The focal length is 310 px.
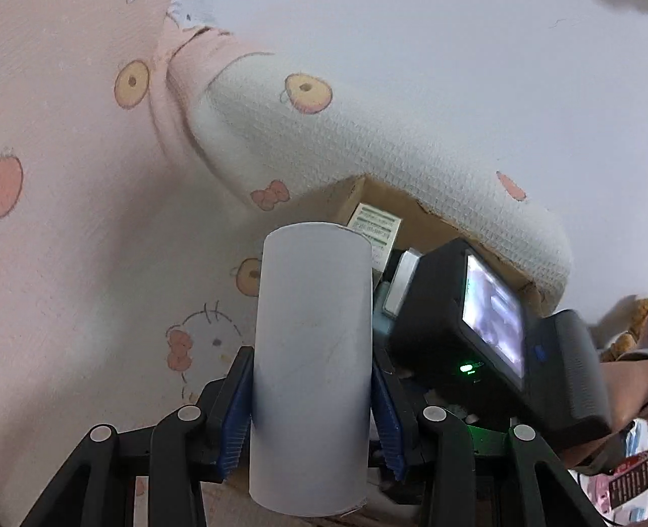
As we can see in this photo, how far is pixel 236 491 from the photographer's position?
25.4 cm

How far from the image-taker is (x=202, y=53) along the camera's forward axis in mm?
277

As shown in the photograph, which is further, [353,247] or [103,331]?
[103,331]

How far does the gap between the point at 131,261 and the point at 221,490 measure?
0.961 feet

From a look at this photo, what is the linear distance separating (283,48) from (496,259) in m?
0.34

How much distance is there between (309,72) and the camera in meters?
0.30

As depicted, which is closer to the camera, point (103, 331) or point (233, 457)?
point (233, 457)

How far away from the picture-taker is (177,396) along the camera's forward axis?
29.4 centimetres

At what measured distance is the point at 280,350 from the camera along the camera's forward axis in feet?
0.32

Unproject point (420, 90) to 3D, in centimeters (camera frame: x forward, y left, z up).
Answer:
(31.3, -11.3, 20.4)

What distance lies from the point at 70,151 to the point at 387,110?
1.150 feet

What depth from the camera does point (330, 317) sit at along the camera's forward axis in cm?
10.1

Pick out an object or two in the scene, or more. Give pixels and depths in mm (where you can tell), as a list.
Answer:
- cardboard box (403, 207): 308 mm
- pink cartoon-print quilt (45, 192)

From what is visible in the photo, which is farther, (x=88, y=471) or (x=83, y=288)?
(x=83, y=288)

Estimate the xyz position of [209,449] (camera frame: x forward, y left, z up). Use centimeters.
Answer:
(6.5, 2.9, -4.7)

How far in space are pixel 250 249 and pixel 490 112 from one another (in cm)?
37.0

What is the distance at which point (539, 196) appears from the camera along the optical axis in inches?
13.74

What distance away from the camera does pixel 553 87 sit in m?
0.28
